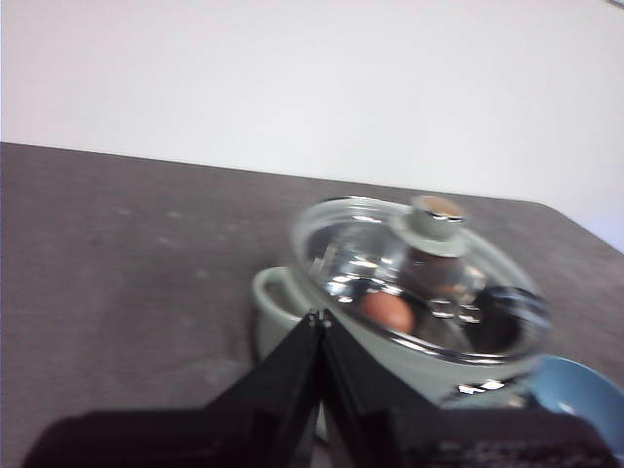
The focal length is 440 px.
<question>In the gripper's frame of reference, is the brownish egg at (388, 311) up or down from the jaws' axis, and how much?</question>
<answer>down 143 mm</answer>
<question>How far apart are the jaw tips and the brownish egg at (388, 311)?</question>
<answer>about 297 mm</answer>
